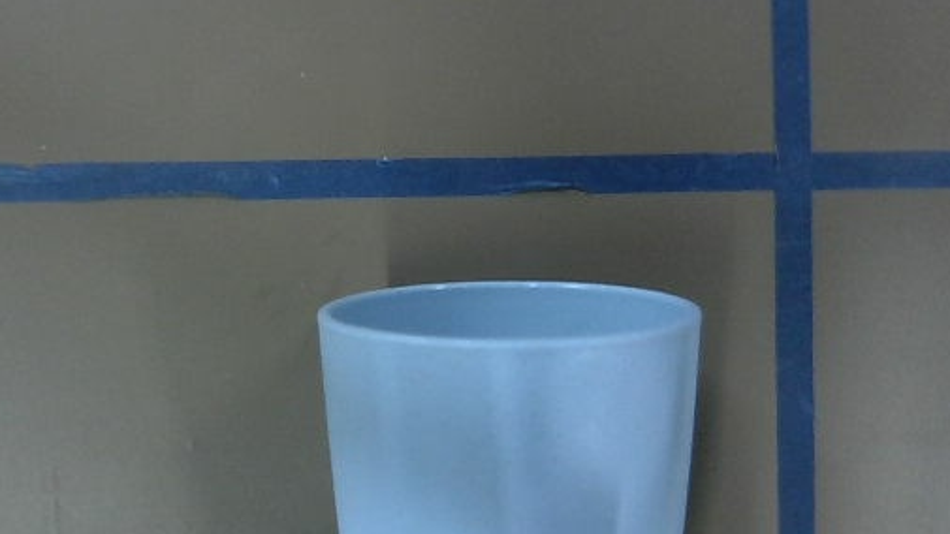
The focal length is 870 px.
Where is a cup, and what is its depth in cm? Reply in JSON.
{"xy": [508, 420], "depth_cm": 15.5}
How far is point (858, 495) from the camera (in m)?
0.228
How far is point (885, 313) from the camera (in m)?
0.227
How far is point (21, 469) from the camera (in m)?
0.219
